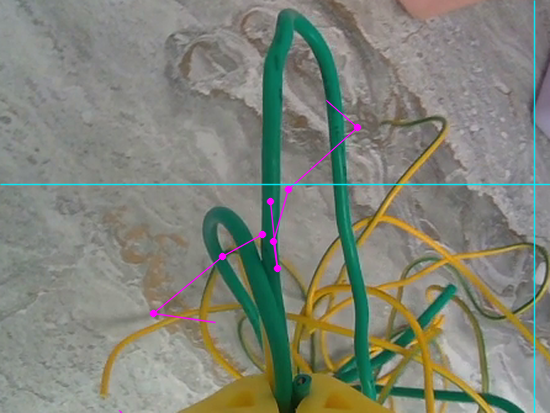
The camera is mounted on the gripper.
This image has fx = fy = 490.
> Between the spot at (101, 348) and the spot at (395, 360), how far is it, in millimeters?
120
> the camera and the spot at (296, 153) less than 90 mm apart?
No.
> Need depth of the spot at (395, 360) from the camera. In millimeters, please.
202
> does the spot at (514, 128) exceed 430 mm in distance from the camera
No.
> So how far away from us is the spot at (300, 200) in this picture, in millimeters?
178
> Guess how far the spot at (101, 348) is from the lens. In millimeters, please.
143
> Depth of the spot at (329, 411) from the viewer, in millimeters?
75
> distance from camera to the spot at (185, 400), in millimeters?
156
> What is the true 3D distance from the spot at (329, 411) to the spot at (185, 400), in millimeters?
94
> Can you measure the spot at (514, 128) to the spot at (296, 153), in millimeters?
132
